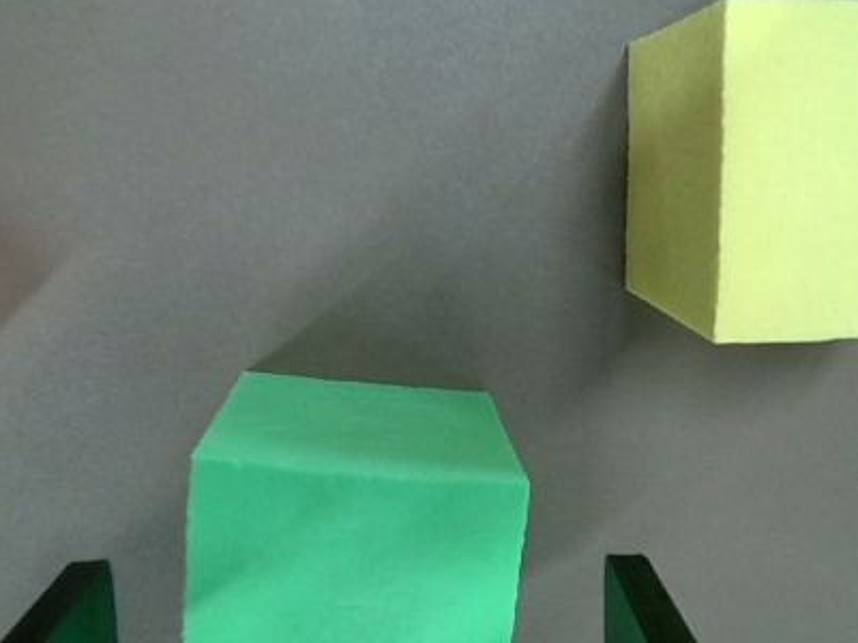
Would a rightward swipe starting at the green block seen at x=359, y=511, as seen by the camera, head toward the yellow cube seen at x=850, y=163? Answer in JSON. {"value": "yes"}
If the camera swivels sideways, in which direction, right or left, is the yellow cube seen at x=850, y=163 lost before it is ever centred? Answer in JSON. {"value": "left"}
